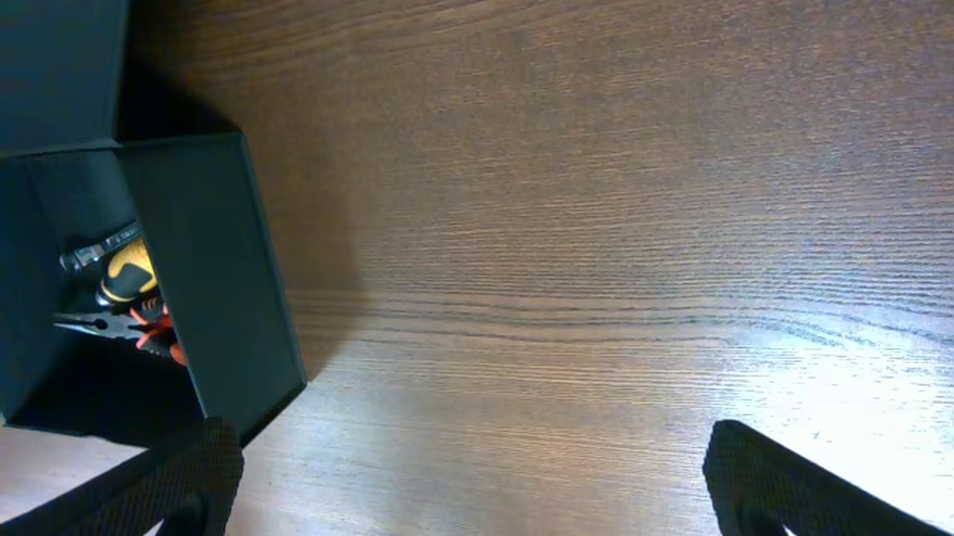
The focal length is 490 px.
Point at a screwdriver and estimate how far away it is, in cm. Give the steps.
Location: (130, 282)
Edge pixels: (112, 258), (134, 296)
Size in the image = √((134 - 112)² + (296 - 258)²) = 44 px
Actual size ≈ 3.0 cm
Distance = focal length · actual size / size in the image = 490 · 3.0 / 44 = 33.4 cm
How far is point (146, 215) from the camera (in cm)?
23.3
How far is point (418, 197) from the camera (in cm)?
27.4
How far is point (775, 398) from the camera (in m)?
0.257
